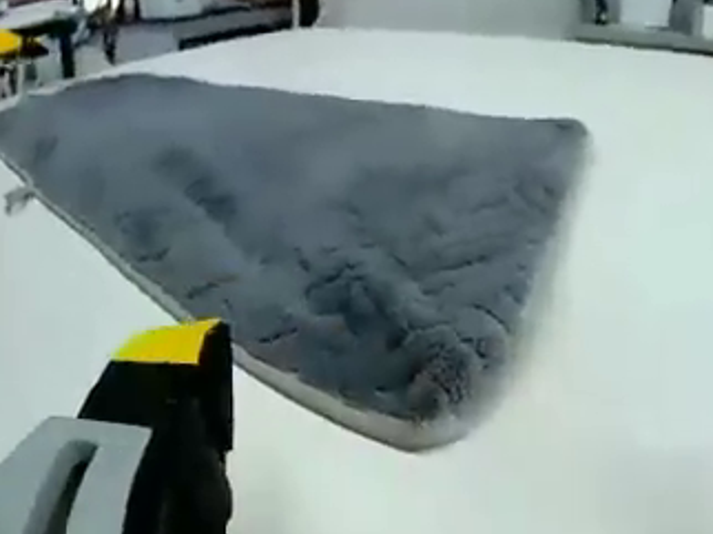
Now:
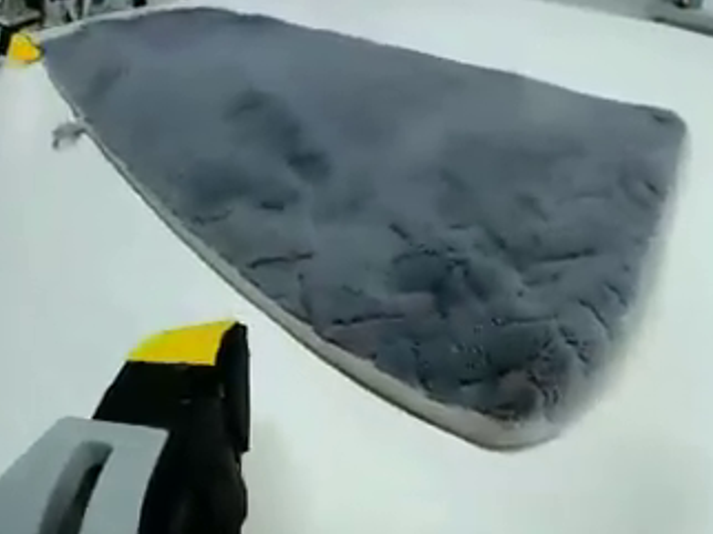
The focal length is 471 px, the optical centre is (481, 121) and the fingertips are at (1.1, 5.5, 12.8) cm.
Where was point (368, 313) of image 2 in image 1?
[288, 331]
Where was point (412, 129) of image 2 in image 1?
[324, 166]
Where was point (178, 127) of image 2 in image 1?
[114, 183]
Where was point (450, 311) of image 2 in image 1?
[359, 325]
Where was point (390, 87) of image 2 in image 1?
[303, 130]
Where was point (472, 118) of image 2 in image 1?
[380, 150]
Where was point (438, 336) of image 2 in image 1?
[352, 348]
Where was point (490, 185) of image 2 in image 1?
[393, 207]
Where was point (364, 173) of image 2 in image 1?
[282, 208]
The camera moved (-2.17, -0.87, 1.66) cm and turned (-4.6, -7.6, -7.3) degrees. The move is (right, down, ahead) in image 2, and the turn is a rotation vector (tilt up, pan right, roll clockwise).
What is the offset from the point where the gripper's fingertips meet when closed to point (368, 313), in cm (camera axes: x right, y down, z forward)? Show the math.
Match in image 1: (288, 331)
Lens distortion: too large to triangulate
Depth ~ 14.9 cm
Right of the camera ~ -3.9 cm
Down from the camera ~ 6.6 cm
From the fingertips = (right, down, depth) - fingertips = (-3.9, 6.6, 14.9) - (1.1, 5.5, 12.8) = (-5.0, 1.1, 2.1) cm
Between the fingers? no
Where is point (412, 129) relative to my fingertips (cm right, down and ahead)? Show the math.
Match in image 1: (324, 166)
Lens distortion: too large to triangulate
Depth ~ 29.5 cm
Right of the camera = (x - centre x) * depth / focal length = (412 - 481) * 29.5 / 471 = -4.3 cm
Down from the camera = (y - centre y) * depth / focal length = (129 - 121) * 29.5 / 471 = 0.5 cm
From the fingertips = (right, down, depth) - fingertips = (-4.3, 0.5, 29.5) - (1.1, 5.5, 12.8) = (-5.4, -5.0, 16.7) cm
Between the fingers? no
